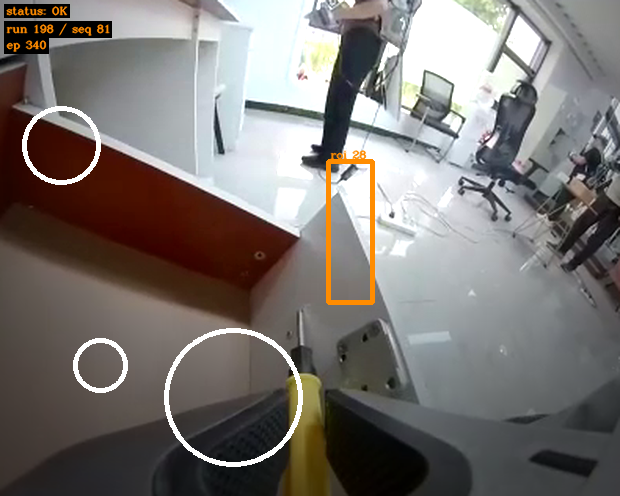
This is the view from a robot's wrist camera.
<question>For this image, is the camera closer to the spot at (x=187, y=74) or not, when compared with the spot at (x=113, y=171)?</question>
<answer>no</answer>
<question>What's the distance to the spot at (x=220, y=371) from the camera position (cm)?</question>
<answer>18.1 centimeters</answer>
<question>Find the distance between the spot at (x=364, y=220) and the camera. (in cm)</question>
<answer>124.7 centimeters</answer>
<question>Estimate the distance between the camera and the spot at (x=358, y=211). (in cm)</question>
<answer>129.5 centimeters</answer>
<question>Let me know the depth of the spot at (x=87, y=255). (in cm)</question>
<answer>15.2 centimeters</answer>
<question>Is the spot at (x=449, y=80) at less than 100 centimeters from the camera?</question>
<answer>no</answer>
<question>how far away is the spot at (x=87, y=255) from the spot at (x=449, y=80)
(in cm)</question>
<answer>372.6 centimeters</answer>
